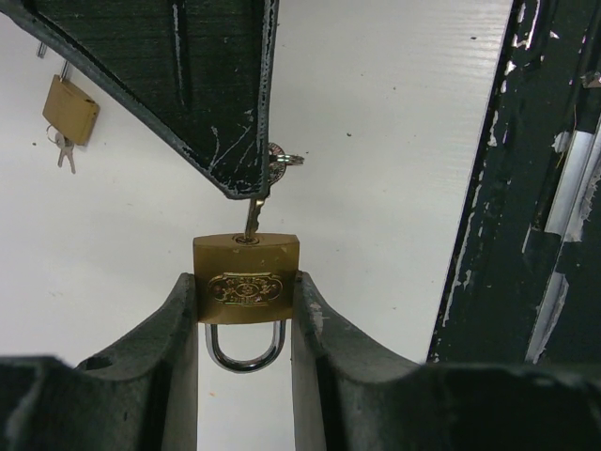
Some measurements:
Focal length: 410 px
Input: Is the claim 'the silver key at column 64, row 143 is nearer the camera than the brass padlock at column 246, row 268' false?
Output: yes
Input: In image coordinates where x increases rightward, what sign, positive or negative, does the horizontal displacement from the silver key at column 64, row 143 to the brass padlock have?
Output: positive
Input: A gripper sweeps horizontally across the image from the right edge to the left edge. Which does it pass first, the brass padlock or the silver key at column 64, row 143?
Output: the brass padlock
